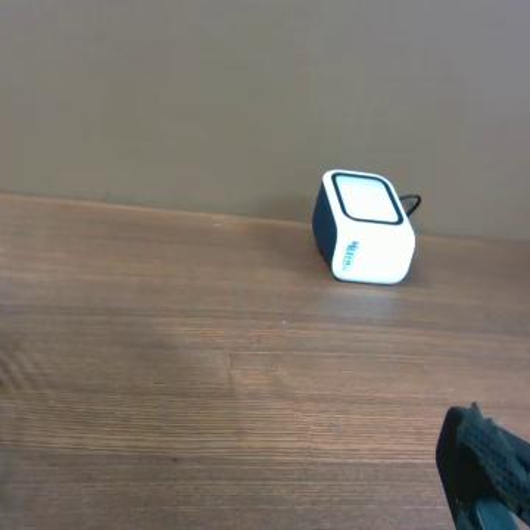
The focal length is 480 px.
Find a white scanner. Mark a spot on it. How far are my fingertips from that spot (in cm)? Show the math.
Where the fingertips would meet: pixel (195, 435), depth ≈ 9.5 cm
White scanner: pixel (365, 237), depth ≈ 49.9 cm
Ahead = object depth − fingertip depth = 49.9 − 9.5 = 40.4 cm
Right of the fingertips ≈ 17.4 cm
Down from the fingertips ≈ -6.4 cm
Total distance = √(ahead² + right² + down²) = √(40.4² + 17.4² + (-6.4)²) = 44.5 cm
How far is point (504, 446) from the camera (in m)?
0.07
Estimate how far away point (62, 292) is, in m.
0.43
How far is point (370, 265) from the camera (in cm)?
51.3
